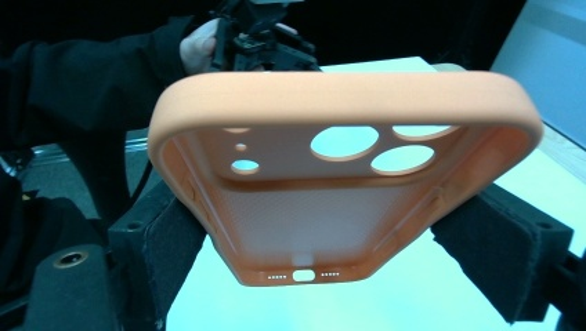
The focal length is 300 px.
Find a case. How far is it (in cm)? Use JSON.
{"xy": [346, 179], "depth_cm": 8.0}
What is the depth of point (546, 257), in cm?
6.3
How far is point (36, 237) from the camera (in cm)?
32.5
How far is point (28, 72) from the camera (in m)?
0.36
